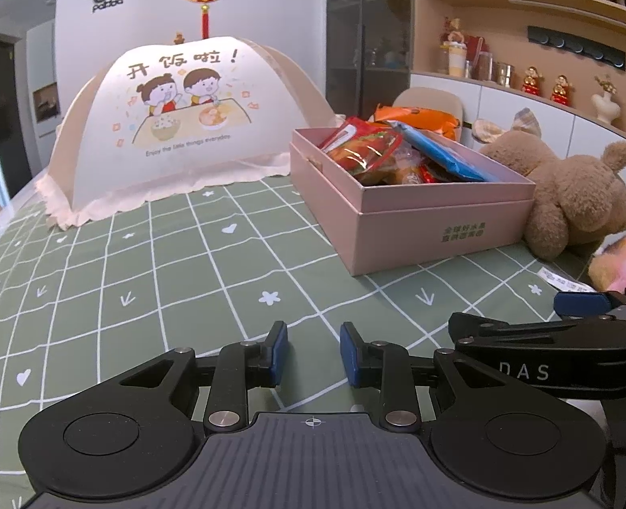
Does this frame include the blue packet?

yes

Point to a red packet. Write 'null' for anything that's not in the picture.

(x=365, y=155)

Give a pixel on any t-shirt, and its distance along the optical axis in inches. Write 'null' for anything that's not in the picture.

null

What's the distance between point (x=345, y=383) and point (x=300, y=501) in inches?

approximately 4.5 inches

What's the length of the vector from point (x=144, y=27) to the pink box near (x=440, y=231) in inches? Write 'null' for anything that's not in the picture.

approximately 78.4 inches

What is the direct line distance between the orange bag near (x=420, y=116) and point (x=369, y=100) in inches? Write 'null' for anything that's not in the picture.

approximately 55.0 inches

